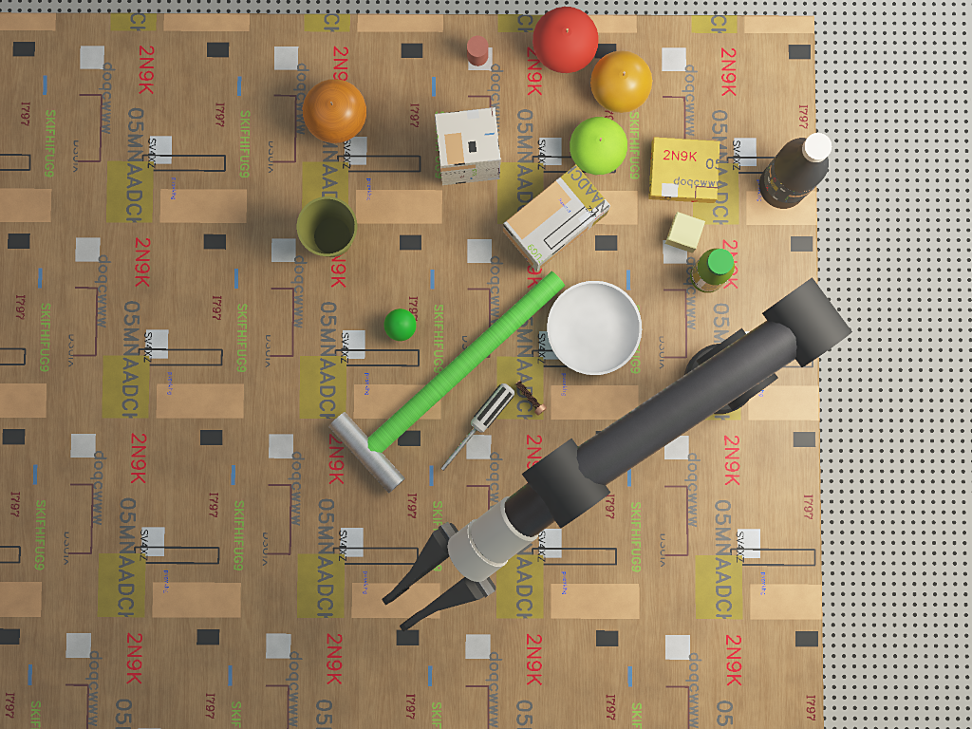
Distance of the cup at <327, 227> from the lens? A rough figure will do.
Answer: ~7 feet.
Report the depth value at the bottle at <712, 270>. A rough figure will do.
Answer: ~7 feet.
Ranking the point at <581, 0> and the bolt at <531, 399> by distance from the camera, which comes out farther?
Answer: The point at <581, 0>.
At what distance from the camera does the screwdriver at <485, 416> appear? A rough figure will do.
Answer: ~7 feet.
